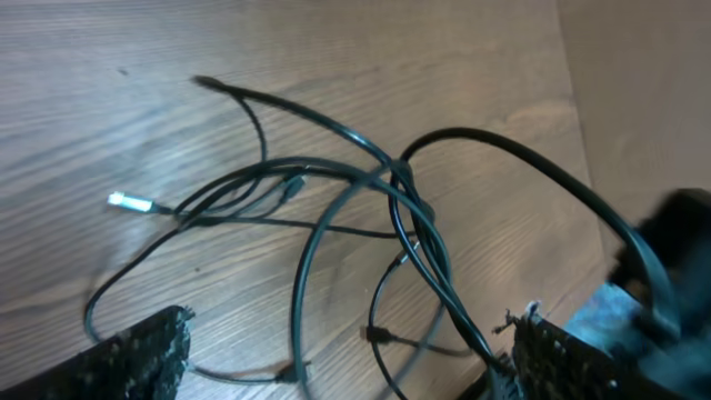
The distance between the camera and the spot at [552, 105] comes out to 71 centimetres.
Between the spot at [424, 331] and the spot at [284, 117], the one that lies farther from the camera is the spot at [424, 331].
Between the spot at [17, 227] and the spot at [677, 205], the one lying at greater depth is the spot at [17, 227].
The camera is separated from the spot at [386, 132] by 47 centimetres.
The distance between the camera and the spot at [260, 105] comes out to 38 centimetres.
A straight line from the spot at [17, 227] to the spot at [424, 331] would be 45 centimetres long.
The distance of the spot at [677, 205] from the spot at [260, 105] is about 34 centimetres.
